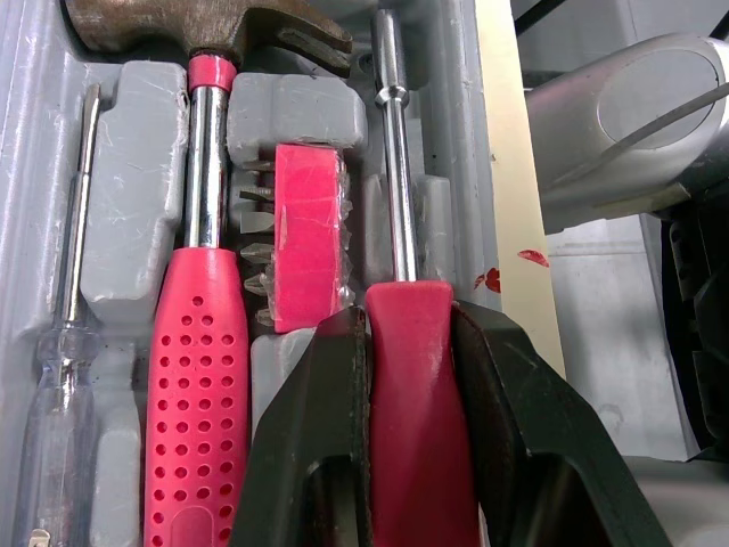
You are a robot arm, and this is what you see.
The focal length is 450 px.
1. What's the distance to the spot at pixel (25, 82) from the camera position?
Approx. 4.1 in
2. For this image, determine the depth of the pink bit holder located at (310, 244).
Approx. 4.2 in
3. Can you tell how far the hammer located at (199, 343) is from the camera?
Approx. 3.9 in
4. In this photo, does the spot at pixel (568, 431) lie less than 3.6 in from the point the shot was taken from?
Yes
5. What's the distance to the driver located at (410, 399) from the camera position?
Approx. 3.2 in
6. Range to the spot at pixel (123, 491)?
Approx. 3.8 in
